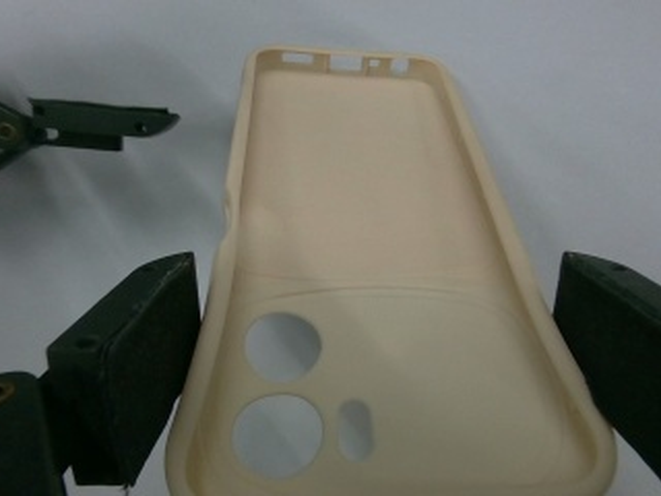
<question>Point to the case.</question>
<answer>[354, 238]</answer>
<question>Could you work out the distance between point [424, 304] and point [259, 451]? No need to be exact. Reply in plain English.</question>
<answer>Best guess: 7 cm.</answer>
